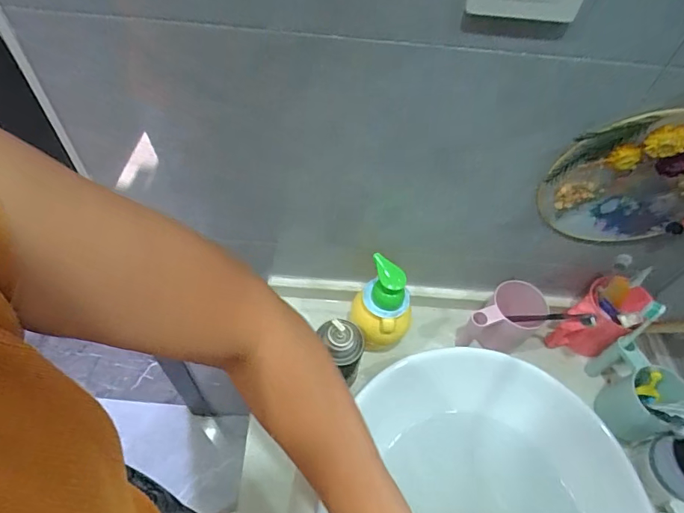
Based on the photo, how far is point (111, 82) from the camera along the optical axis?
1.355ft

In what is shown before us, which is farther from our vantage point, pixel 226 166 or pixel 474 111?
pixel 226 166

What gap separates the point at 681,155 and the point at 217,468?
1.284 m

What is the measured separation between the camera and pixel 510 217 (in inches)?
22.61

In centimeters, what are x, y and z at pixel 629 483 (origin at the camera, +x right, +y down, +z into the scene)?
(35.2, 27.7, 55.0)

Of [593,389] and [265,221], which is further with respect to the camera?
[593,389]

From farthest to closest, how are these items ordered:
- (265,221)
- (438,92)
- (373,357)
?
1. (373,357)
2. (265,221)
3. (438,92)

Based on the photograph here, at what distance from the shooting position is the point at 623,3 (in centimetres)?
33.9

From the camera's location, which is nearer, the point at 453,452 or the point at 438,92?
the point at 438,92

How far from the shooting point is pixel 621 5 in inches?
13.42

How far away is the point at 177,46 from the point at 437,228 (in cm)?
39.2

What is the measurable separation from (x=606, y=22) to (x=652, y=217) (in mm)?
276

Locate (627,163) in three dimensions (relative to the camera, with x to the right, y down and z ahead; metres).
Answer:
(0.296, -0.097, 0.451)

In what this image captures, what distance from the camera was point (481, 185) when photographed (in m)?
0.548

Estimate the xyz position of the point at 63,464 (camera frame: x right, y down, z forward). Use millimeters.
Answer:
(-139, 103, 223)

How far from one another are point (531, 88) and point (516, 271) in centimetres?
30.6

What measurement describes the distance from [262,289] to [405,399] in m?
0.395

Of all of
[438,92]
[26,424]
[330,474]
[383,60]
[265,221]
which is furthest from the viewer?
[265,221]

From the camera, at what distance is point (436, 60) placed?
390mm

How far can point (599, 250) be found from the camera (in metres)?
0.599

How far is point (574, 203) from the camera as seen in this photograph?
20.27 inches

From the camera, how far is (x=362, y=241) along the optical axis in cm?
64.5

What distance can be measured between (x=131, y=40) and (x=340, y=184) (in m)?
0.300
